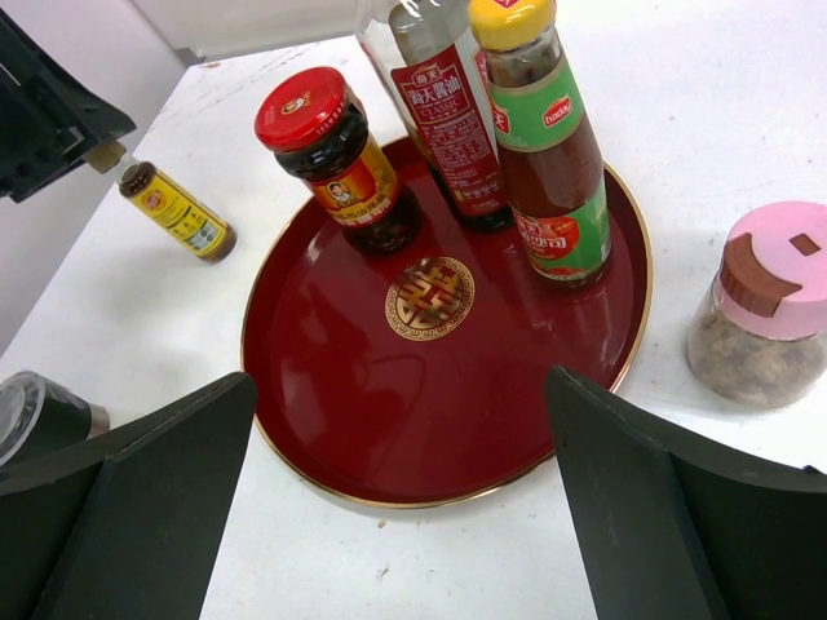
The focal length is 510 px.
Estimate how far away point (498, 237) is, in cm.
37.6
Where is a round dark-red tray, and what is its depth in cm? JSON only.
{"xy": [392, 420], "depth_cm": 34.0}
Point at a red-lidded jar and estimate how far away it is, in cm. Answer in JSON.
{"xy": [312, 122], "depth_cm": 30.1}
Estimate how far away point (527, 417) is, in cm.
30.5
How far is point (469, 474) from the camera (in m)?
0.303
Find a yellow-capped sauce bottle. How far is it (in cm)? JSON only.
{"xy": [147, 187], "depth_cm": 42.0}
